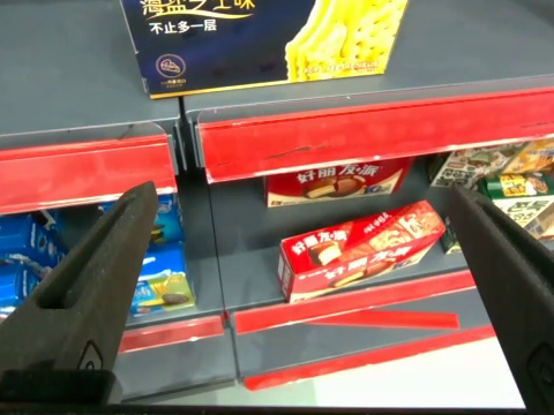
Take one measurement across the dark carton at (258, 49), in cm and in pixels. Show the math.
Physical span ≈ 15.8 cm
Edge pixels: (134, 49), (391, 49)
Apparent span = 391 − 134 = 257 px
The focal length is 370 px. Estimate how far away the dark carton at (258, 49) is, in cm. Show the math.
Depth = focal length × physical span / apparent span = 370 × 15.8 / 257 = 22.7 cm
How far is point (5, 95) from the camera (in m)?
0.258
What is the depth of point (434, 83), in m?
0.254
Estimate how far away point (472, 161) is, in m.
0.621
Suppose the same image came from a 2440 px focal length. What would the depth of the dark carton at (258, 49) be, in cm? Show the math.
Depth = focal length × physical span / apparent span = 2440 × 15.8 / 257 = 150.0 cm
